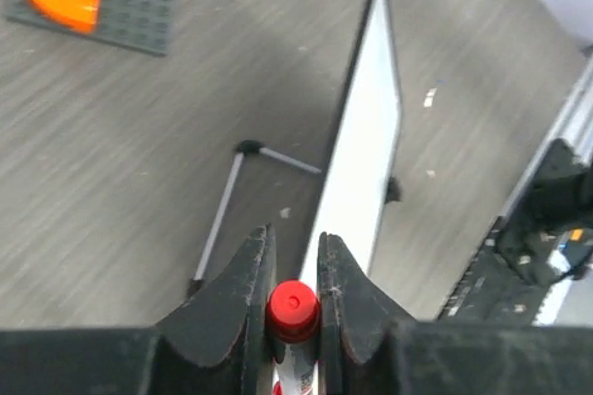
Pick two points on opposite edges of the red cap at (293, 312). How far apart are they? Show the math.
Physical size: about 1.1 cm
Edge pixels: (293, 280), (293, 341)
Size in pixels = 341 - 280 = 61 px
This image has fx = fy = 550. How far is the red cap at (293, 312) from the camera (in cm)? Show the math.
Distance = focal length * physical size / size in pixels = 550 * 1.1 / 61 = 9.9 cm
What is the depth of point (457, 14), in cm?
67.5
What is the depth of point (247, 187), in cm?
49.4
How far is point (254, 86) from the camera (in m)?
0.519
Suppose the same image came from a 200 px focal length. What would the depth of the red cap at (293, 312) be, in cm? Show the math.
Distance = focal length * physical size / size in pixels = 200 * 1.1 / 61 = 3.6 cm
